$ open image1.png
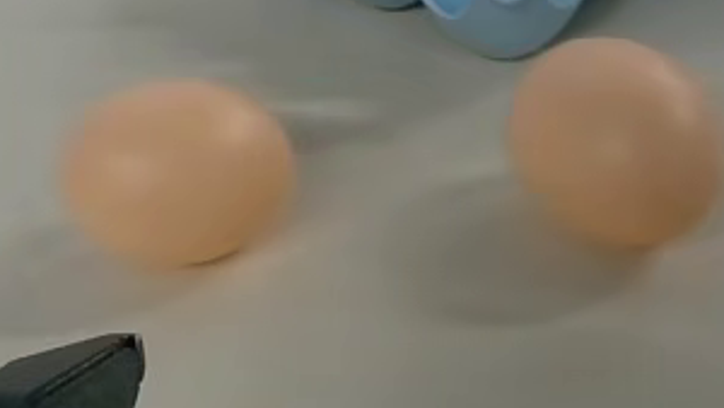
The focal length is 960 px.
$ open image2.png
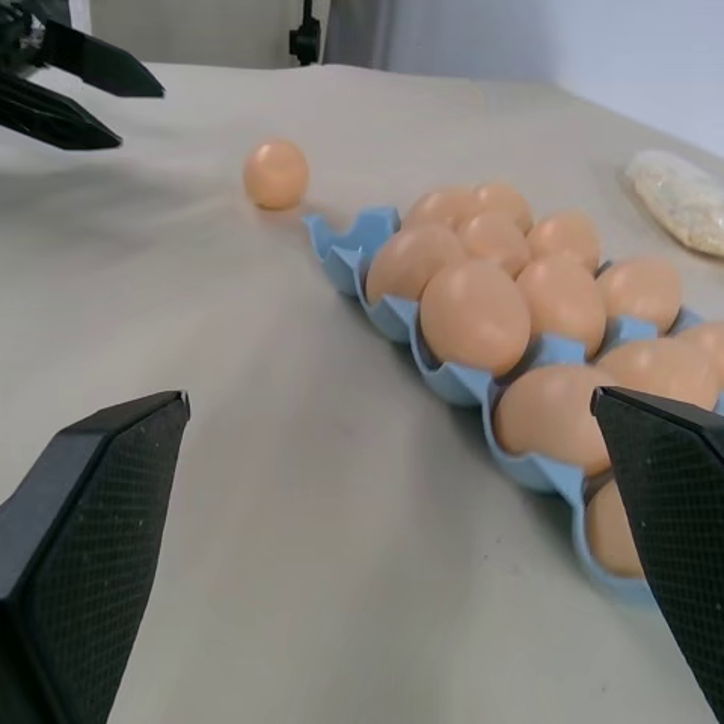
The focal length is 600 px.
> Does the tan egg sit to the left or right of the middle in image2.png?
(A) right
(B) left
(A) right
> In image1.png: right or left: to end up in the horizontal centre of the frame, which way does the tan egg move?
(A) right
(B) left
(B) left
